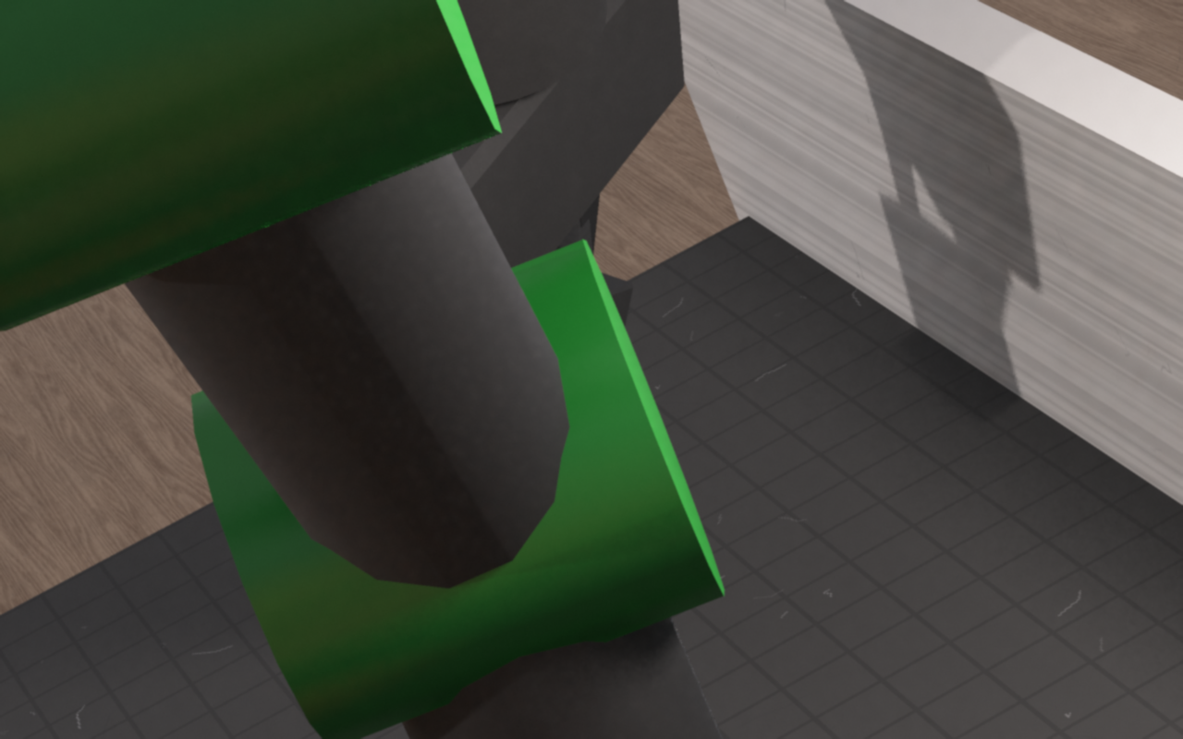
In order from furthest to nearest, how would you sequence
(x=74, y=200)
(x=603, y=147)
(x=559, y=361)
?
1. (x=603, y=147)
2. (x=559, y=361)
3. (x=74, y=200)

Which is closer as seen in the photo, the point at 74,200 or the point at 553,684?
the point at 74,200

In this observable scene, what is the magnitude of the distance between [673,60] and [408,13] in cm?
47.3

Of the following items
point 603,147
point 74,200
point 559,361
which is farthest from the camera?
point 603,147

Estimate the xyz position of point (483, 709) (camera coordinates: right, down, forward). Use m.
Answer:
(-0.019, 0.060, 0.715)

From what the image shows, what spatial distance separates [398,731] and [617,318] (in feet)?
1.17

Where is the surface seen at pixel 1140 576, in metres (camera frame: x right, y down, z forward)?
(0.135, 0.051, 1.005)

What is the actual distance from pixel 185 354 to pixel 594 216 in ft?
1.41

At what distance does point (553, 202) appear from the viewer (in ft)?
3.15

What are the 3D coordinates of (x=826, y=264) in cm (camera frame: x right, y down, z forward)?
(7.0, -3.1, 121.6)

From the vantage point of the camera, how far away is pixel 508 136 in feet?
3.05

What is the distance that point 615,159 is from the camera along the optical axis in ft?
3.23

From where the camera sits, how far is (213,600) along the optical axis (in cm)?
117.4

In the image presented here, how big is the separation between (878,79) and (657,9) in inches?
4.77

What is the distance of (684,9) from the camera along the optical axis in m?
1.22

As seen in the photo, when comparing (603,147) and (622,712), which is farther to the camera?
(603,147)

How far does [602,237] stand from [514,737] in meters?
2.79

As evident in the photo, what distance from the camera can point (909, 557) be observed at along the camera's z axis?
105.4 centimetres

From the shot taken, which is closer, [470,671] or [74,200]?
[74,200]

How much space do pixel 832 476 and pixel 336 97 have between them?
58.6 centimetres

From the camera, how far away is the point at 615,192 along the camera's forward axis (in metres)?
3.57

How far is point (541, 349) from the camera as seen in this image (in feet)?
2.21

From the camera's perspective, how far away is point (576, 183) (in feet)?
3.17
